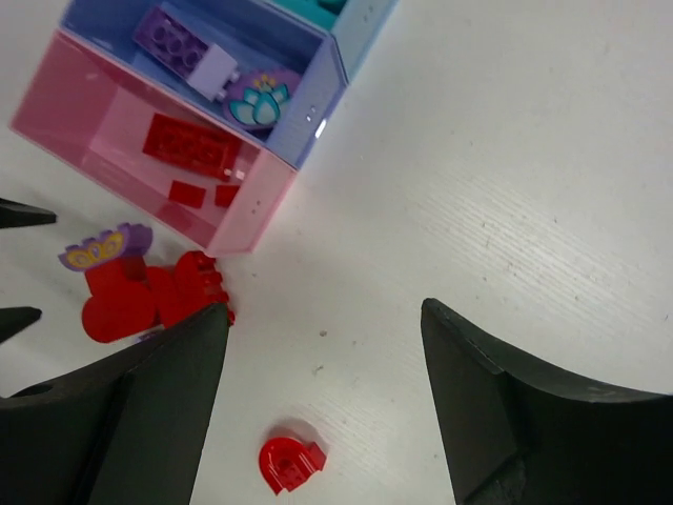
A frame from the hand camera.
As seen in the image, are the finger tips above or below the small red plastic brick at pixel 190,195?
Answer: below
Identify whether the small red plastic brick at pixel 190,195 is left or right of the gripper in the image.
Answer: left
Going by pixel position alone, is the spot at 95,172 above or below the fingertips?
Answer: above
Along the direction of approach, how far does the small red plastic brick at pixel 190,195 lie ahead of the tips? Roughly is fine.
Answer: 16 cm
